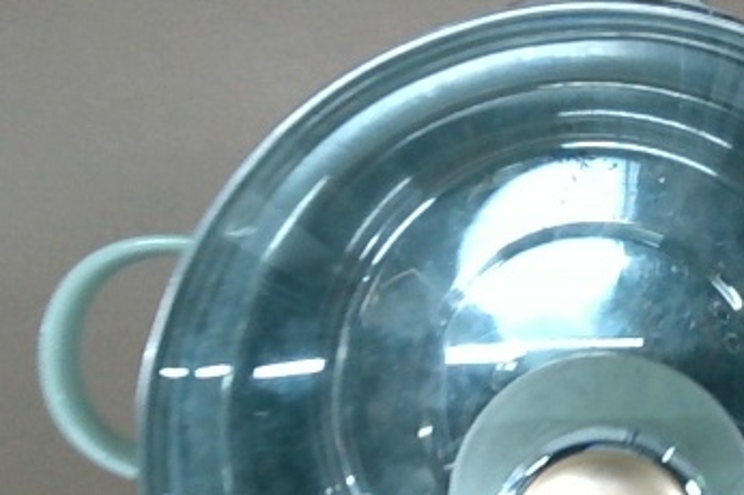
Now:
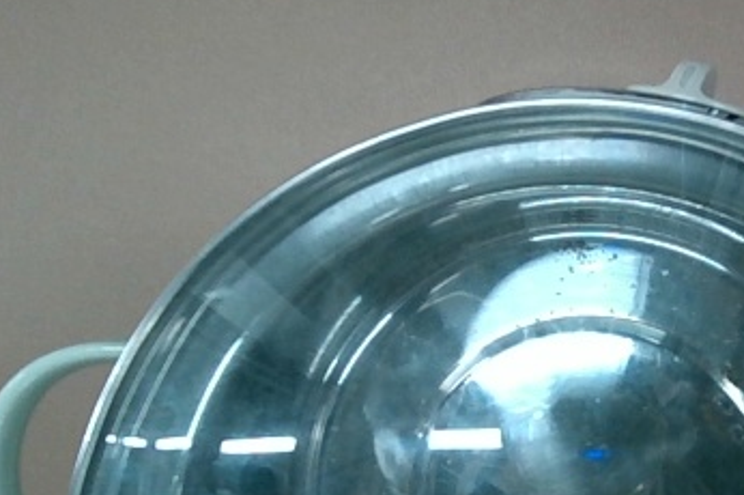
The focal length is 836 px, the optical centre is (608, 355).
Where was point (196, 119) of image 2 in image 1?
[208, 47]
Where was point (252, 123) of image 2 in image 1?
[262, 50]
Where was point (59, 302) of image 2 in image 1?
[80, 227]
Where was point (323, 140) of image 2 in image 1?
[332, 66]
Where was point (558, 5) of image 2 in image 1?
out of view
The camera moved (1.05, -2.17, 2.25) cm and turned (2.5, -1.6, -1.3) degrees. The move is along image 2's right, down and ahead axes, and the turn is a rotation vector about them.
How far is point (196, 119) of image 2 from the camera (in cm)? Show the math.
Same point in image 1: (208, 47)
Lens distortion: small
With the camera's turn undone = (208, 47) rotated by (-2.5, 1.6, 1.3) degrees = (248, 83)
Disparity in x = 248 - 196 = 52 px
Pixels from centre = 248 - 608 = -360 px
Depth = (focal length * move right - pixels from centre * move ahead) / disparity = (836 * 1.05 - (-360) * 2.25) / 52 = (877.8 - (-810)) / 52 = 1687.8 / 52 = 32.5 cm
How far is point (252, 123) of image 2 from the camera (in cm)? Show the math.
Same point in image 1: (262, 50)
Lens distortion: small
With the camera's turn undone = (262, 50) rotated by (-2.5, 1.6, 1.3) degrees = (300, 86)
Disparity in x = 300 - 252 = 48 px
Pixels from centre = 300 - 608 = -308 px
Depth = (focal length * move right - pixels from centre * move ahead) / disparity = (836 * 1.05 - (-308) * 2.25) / 48 = (877.8 - (-693)) / 48 = 1570.8 / 48 = 32.7 cm
